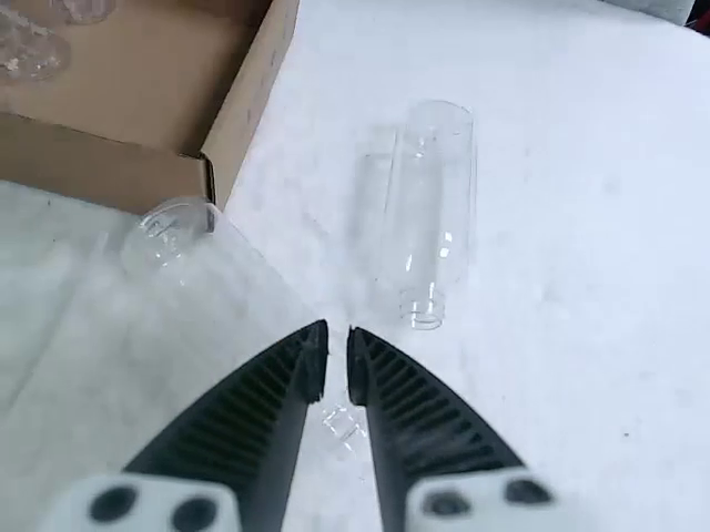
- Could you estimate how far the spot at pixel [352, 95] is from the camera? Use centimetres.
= 30.8
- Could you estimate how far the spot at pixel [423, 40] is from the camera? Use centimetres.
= 35.5
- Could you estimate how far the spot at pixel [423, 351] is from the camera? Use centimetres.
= 23.6
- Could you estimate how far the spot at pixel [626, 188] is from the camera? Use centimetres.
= 32.3
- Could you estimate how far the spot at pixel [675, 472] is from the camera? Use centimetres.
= 23.4
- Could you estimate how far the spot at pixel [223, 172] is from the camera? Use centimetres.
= 23.5
